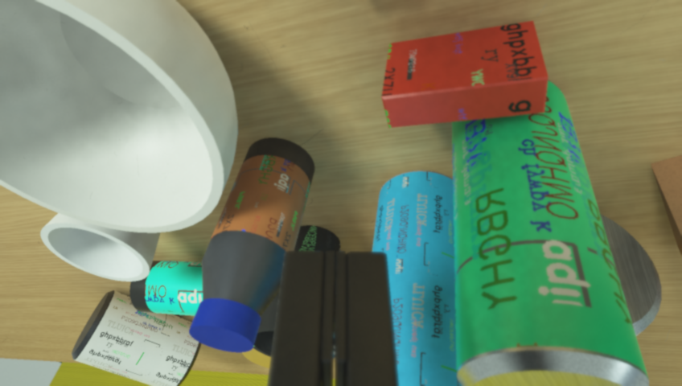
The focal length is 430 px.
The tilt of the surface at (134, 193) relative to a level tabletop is 80°.
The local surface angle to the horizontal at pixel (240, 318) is 90°.
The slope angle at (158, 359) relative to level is 58°.
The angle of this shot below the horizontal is 40°.
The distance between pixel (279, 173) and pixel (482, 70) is 12 centimetres.
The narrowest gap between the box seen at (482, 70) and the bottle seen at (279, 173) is 8 centimetres.
